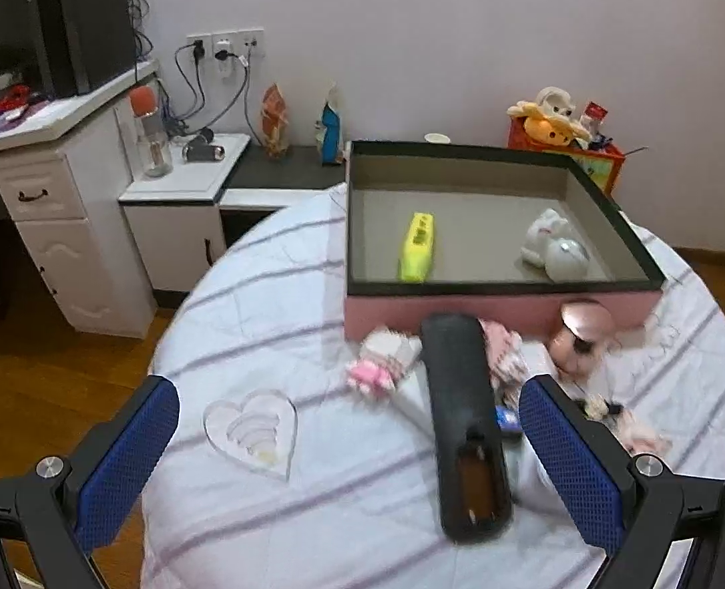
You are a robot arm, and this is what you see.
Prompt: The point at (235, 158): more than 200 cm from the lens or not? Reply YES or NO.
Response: NO

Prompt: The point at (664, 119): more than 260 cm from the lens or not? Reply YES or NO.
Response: NO

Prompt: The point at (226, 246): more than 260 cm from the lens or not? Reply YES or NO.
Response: NO

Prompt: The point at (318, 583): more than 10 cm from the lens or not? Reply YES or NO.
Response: YES

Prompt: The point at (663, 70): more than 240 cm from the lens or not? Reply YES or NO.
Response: NO

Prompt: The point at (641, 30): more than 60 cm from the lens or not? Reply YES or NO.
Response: YES

